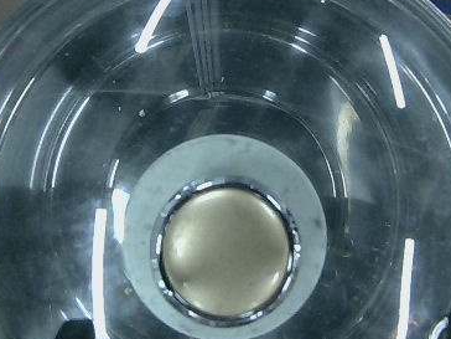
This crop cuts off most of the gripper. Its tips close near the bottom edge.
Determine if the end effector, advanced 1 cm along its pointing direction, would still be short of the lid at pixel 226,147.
Yep
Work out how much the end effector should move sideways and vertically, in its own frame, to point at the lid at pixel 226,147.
Left 1.1 cm, up 4.5 cm
